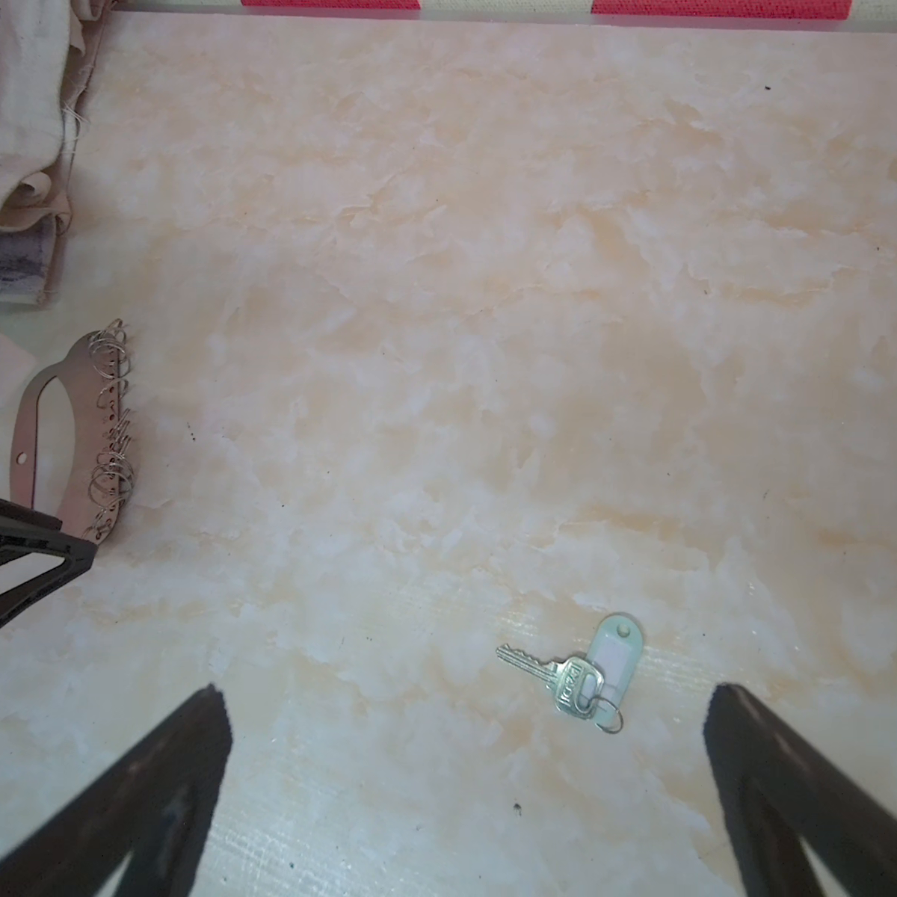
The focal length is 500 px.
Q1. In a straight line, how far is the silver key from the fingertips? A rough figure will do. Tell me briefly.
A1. 17 cm in a straight line.

